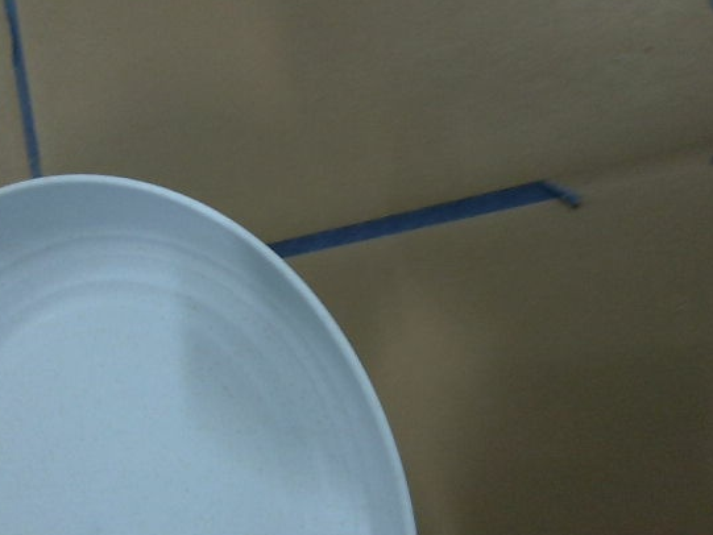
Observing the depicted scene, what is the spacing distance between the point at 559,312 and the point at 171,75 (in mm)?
260

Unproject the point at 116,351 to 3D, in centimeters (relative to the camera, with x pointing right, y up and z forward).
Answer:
(-7.7, -2.7, 19.7)

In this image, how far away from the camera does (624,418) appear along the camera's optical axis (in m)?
0.28

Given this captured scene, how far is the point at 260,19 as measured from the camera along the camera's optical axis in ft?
1.12

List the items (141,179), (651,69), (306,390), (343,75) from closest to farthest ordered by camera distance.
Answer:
(306,390)
(651,69)
(343,75)
(141,179)

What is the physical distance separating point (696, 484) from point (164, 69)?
0.36 m

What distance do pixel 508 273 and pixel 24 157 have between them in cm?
32.6

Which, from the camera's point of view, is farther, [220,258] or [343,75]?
[343,75]

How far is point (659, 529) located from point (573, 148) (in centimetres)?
17.6

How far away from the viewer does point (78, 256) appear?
19.7cm

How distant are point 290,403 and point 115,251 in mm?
74

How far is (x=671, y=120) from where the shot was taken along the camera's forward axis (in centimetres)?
26.8

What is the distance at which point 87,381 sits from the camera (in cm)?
19.9

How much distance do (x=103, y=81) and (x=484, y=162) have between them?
24.8 cm

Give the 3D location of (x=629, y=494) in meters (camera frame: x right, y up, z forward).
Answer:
(0.124, -0.103, 0.277)

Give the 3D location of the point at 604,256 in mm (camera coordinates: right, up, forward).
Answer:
(114, 5, 279)

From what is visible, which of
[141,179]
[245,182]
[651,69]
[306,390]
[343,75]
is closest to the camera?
[306,390]

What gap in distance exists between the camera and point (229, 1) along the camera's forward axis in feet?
1.15

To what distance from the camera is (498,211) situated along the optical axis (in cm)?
29.6

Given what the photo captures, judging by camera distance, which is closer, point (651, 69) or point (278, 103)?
point (651, 69)

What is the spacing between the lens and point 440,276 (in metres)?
0.31

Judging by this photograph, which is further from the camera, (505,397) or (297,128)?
(297,128)

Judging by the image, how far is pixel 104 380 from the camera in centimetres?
19.8
